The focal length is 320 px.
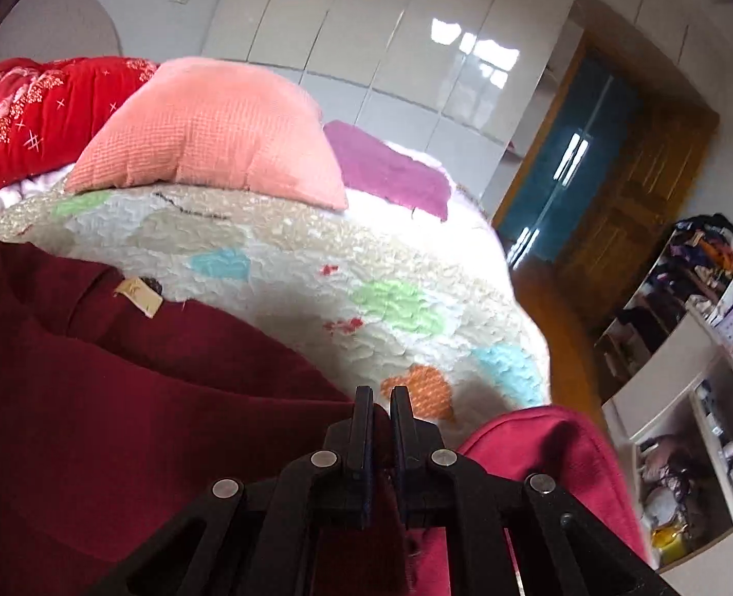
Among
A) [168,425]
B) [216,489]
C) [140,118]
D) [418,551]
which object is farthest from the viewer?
[140,118]

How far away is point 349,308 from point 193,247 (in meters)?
0.167

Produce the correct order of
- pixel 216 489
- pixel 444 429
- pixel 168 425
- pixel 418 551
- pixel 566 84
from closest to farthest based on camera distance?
pixel 216 489 < pixel 418 551 < pixel 168 425 < pixel 444 429 < pixel 566 84

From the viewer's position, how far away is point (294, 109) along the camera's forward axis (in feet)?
1.292

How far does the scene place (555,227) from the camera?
2592 mm

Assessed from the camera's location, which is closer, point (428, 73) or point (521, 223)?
point (428, 73)

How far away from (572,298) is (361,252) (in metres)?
2.542

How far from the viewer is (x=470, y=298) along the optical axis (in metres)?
0.374

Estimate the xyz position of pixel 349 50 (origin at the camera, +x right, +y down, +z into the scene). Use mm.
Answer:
(-105, -1416, 1404)

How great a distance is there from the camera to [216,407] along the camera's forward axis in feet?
0.536

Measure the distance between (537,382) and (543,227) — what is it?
112.73 inches

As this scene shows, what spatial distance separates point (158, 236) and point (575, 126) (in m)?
3.049

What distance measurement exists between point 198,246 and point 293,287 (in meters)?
0.109

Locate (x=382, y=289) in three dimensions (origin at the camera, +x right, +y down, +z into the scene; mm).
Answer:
(17, -8, 324)

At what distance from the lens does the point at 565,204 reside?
2.456 meters

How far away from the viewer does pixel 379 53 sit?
1392 millimetres

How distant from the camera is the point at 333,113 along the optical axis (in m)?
1.644

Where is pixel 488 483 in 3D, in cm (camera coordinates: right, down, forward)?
(2.9, 4.4, 6.2)

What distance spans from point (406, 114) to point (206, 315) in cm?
177.2

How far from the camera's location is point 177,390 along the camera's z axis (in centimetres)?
16.3

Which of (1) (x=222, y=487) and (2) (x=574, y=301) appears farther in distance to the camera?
(2) (x=574, y=301)

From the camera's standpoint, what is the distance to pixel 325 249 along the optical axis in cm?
35.5

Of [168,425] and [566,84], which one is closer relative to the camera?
[168,425]
